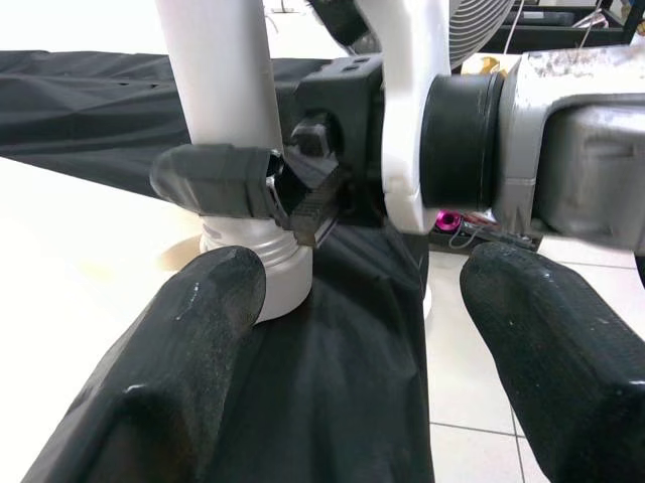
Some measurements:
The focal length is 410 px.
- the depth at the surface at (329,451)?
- 0.159 m.
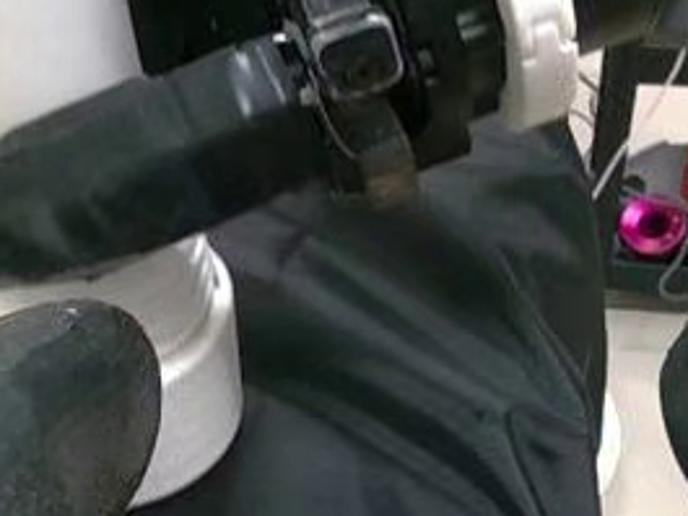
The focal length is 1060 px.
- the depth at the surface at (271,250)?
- 0.265 m.
